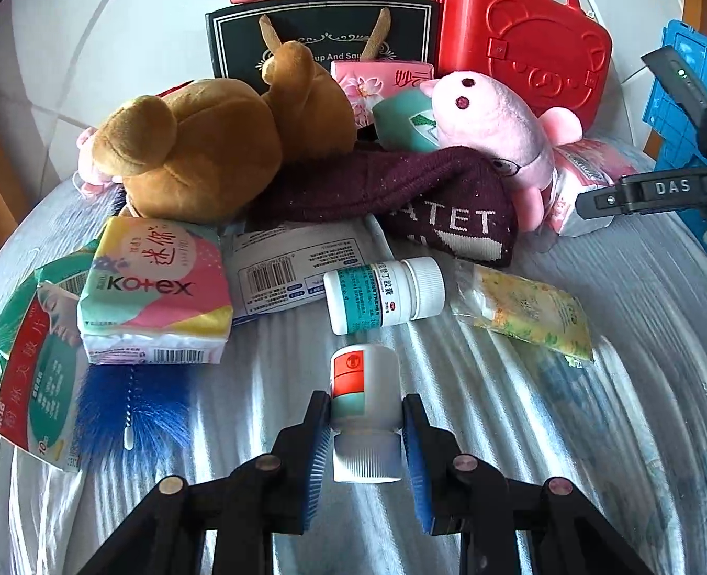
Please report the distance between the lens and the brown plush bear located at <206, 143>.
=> 14.6 cm.
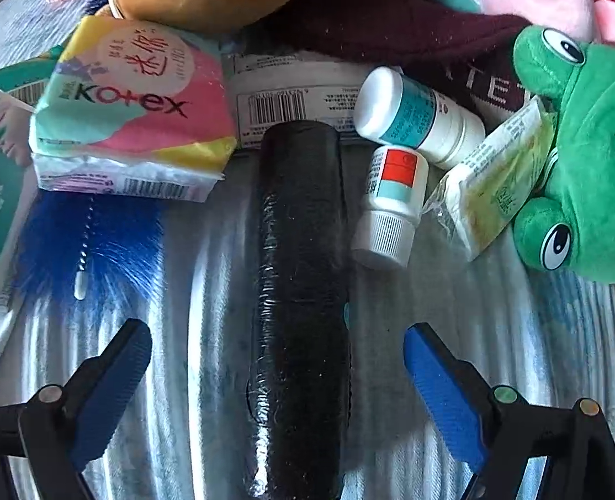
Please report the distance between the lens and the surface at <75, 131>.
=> 8.6 cm.
